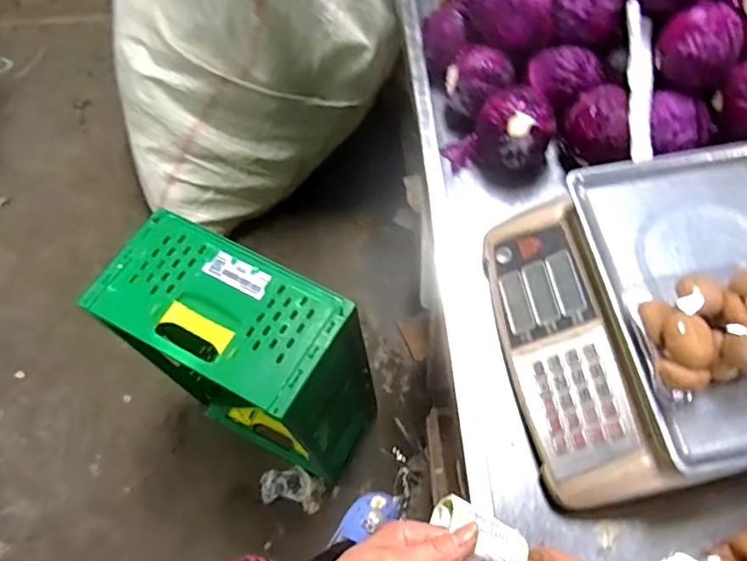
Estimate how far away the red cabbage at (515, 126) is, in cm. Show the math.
Endpoints: (516, 85), (516, 181)
True size ≈ 13.3 cm
Size in the image = 181 − 85 = 96 px
Focal length ≈ 570 px
Distance = focal length × true size ÷ size in the image = 570 × 13.3 ÷ 96 = 79.0 cm
